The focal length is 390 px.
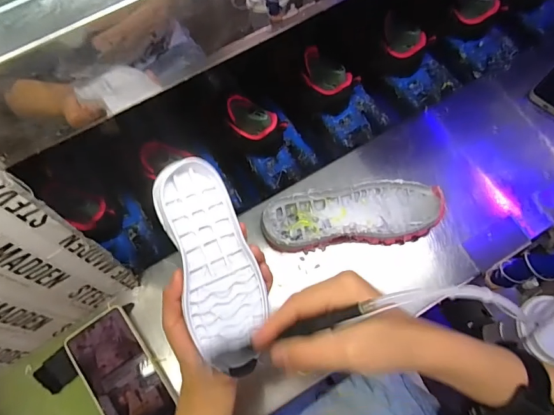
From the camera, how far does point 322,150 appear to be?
33.95 inches

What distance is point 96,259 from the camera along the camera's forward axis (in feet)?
1.431

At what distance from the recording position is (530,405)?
30.6 centimetres

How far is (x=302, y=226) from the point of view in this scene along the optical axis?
0.536 metres

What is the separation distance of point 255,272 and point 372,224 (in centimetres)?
21.2

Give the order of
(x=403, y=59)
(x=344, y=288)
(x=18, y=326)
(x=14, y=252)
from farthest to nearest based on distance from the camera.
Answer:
(x=403, y=59) → (x=18, y=326) → (x=14, y=252) → (x=344, y=288)

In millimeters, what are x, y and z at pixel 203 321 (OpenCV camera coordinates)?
(-70, 109, 372)

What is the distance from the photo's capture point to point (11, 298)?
1.335 ft

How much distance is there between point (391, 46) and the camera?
2.060 feet

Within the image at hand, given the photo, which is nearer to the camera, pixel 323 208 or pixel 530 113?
pixel 323 208

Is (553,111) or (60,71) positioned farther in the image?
(553,111)

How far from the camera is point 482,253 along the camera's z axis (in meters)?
0.529

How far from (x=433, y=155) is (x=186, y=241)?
41.2cm

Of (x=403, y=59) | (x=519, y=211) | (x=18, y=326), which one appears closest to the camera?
(x=18, y=326)

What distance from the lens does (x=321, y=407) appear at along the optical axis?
1.928 feet

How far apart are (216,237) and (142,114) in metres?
0.372

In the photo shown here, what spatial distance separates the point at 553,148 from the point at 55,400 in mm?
936

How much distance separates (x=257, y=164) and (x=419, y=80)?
31.9 cm

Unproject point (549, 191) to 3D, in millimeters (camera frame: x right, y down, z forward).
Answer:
(396, -23, 567)

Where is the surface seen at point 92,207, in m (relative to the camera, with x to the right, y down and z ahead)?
(-0.256, 0.000, 0.541)

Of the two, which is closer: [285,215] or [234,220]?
[234,220]

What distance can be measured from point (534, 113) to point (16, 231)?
2.282 ft

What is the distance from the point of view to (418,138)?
23.86 inches
